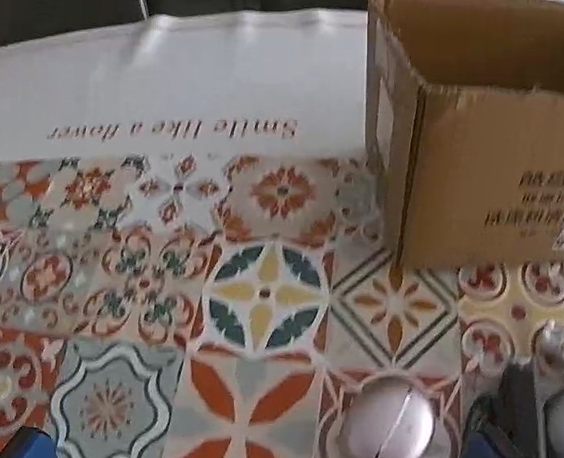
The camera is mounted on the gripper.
The camera sees the spot at [199, 231] at a depth of 38.6 cm.
The image puts the spot at [389, 283] at a depth of 34.3 cm.
The distance between the lens and the spot at [277, 332] is 32.4 cm.
Between the spot at [439, 82] and the spot at [504, 451], the one lying at greater depth is the spot at [439, 82].
Along the camera's viewing axis, the spot at [231, 43] is 57.9 cm out.
Measured from the camera, the spot at [154, 240] is 38.5 cm away.
The 3D distance between the spot at [231, 43] and the spot at [439, 82] comes to 29.4 cm.
